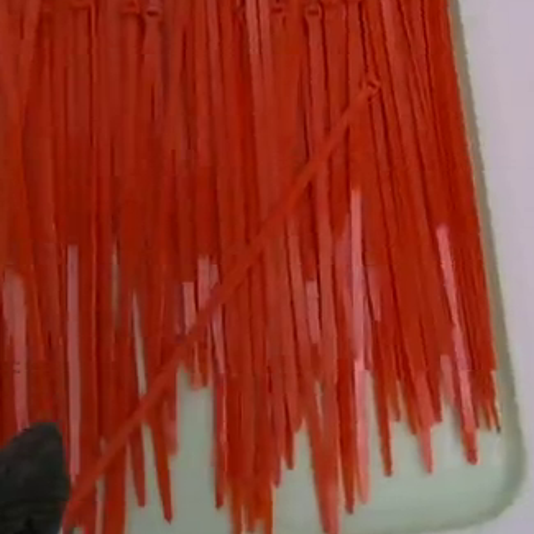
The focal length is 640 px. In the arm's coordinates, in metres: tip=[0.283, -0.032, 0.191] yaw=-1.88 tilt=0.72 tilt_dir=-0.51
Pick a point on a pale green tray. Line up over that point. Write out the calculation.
Pale green tray: pixel (431, 516)
Going straight down, the gripper lands at: (236, 400)
Offset right in the picture ≈ 0.098 m
Offset up in the picture ≈ -0.056 m
Picture right, in the arm's axes = (cos(yaw), sin(yaw)) = (cos(-1.88), sin(-1.88)) = (-0.304, -0.953)
Picture up, in the arm's axes = (-sin(yaw), cos(yaw)) = (0.953, -0.304)
Move = offset right · picture right + offset up · picture up = 0.098 · (-0.304, -0.953) + (-0.056) · (0.953, -0.304) = (-0.083, -0.076) m
Goal = tip + move = (0.283, -0.032) + (-0.083, -0.076) = (0.200, -0.108) m
Length of the move = √((-0.083)² + (-0.076)²) = 0.113 m
Already lined up (within 0.02 m)? 0.113 ≥ 0.02, so no
